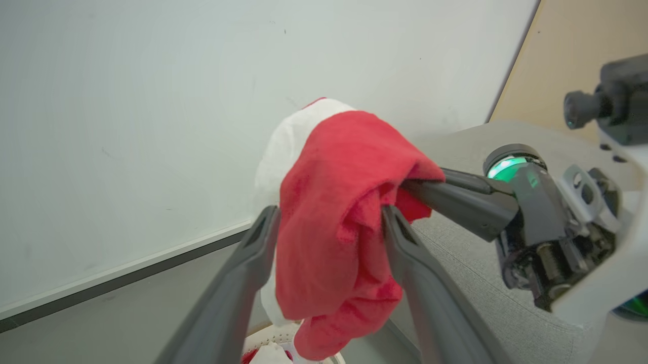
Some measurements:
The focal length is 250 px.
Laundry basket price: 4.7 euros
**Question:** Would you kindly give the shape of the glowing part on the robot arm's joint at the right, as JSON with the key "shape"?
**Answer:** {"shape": "round"}

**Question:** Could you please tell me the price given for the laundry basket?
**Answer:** The laundry basket's price is 4.7 euros.

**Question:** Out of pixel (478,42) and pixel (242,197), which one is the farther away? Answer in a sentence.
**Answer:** Pixel (478,42) is further away.

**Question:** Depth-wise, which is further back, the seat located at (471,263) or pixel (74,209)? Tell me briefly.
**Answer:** Pixel (74,209), by depth.

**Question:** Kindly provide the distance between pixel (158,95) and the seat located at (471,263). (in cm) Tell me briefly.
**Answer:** 67 centimeters or so.

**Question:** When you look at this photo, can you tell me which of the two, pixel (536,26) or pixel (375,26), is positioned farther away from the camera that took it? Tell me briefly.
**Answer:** Probably pixel (536,26).

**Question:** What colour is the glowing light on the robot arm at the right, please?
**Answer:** Bright green

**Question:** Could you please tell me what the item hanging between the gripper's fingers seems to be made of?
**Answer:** It seems to be made of soft fabric.

